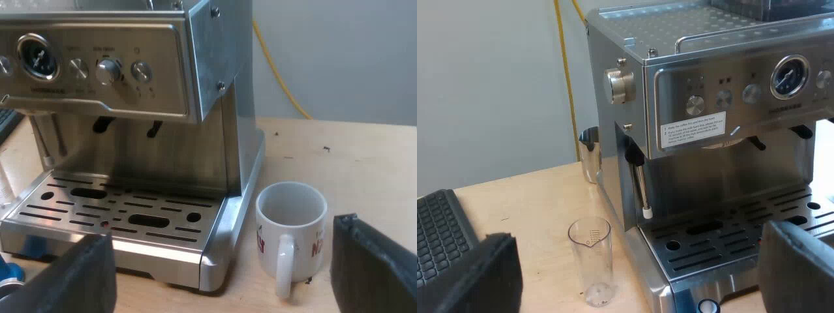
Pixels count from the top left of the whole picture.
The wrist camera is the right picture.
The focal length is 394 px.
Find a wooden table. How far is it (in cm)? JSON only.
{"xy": [534, 202], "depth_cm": 73.3}
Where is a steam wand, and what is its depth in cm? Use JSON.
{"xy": [641, 186], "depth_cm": 52.3}
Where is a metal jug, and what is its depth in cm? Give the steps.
Pixel: (589, 154)
Endpoints: (588, 128), (592, 183)
Span in pixels = √((592 − 588)² + (183 − 128)²) = 55 px
True span ≈ 10.8 cm
Depth = focal length × true span / span in pixels = 394 × 10.8 / 55 = 77.4 cm
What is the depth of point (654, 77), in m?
0.349
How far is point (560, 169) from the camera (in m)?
0.829
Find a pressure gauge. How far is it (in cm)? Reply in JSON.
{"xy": [789, 76], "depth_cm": 39.4}
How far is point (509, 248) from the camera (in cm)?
10.7
